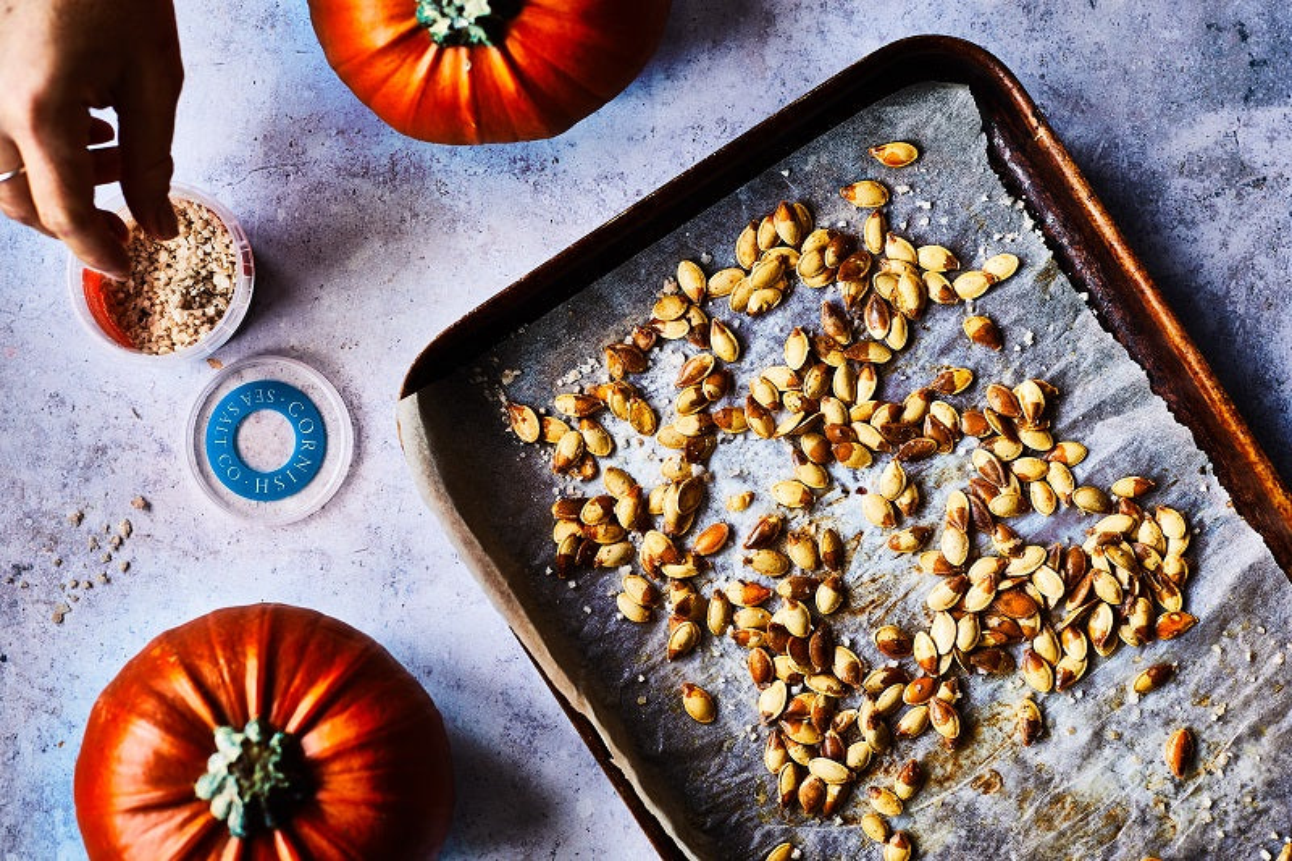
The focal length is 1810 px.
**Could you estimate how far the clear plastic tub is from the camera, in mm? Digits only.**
794

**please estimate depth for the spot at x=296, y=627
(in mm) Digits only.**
739

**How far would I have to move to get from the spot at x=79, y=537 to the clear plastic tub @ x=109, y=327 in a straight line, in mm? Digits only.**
96

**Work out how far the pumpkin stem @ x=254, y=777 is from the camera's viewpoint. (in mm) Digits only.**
707

